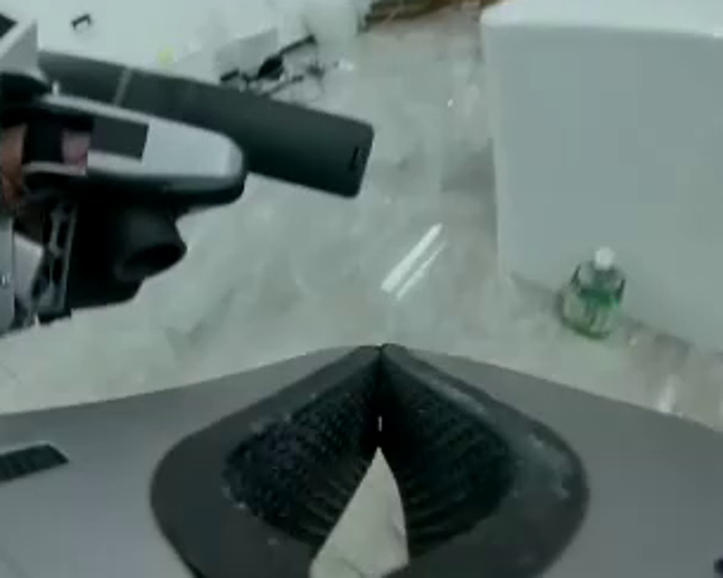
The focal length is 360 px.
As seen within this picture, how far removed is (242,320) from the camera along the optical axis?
3.242 feet

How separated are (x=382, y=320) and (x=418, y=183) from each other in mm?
545

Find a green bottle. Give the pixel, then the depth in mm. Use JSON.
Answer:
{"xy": [593, 287], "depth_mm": 581}

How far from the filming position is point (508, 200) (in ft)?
2.23

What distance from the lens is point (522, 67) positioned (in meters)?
0.45

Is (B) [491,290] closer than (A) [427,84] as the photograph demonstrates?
Yes

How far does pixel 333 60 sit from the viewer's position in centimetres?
265.6

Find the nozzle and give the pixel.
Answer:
(219, 129)

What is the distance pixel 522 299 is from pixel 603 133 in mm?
431

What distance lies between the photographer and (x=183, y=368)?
0.93 meters

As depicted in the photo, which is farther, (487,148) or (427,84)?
(427,84)

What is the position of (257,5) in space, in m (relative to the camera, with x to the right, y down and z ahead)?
(-1.156, -2.815, 2.846)

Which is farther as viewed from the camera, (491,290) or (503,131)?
(491,290)

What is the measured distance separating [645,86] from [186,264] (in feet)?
4.44

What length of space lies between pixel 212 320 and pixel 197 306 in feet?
0.31

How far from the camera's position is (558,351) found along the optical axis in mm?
693

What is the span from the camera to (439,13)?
311.6 centimetres

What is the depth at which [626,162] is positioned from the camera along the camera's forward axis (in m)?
0.44

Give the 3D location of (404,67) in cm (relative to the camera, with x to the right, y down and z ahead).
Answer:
(27.9, -144.0, 203.7)
